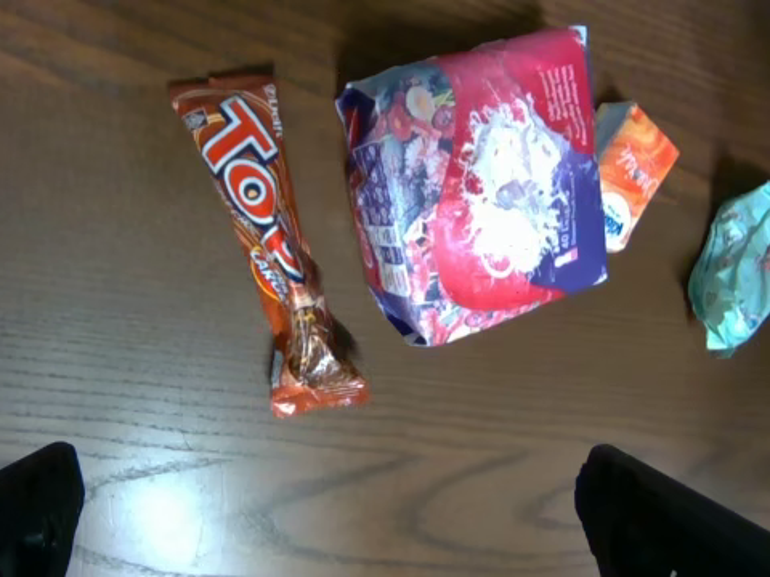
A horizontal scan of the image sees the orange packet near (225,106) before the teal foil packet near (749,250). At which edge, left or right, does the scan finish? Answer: right
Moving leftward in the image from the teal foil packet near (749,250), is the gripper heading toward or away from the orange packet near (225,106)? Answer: toward
